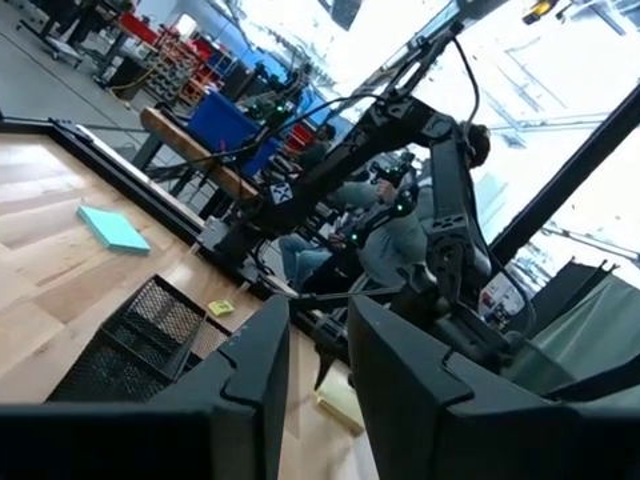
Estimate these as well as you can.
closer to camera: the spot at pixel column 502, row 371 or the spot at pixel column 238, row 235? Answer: The spot at pixel column 502, row 371 sits closer.
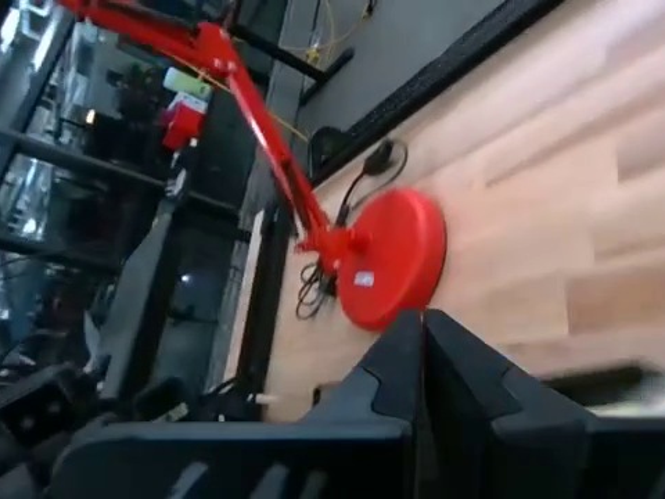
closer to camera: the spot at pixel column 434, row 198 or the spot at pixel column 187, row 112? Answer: The spot at pixel column 434, row 198 sits closer.
